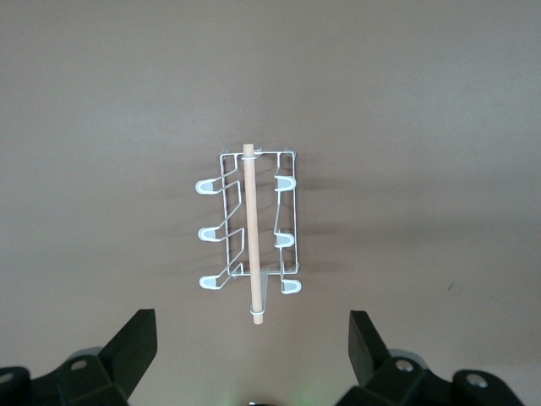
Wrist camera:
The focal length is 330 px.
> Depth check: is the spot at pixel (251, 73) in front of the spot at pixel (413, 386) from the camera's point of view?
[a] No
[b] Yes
a
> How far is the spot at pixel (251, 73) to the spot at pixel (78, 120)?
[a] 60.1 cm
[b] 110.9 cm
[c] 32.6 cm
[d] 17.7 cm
c
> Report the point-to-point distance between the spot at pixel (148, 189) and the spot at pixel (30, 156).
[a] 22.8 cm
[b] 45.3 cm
a
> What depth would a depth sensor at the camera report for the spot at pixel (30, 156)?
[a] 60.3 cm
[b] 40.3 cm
a
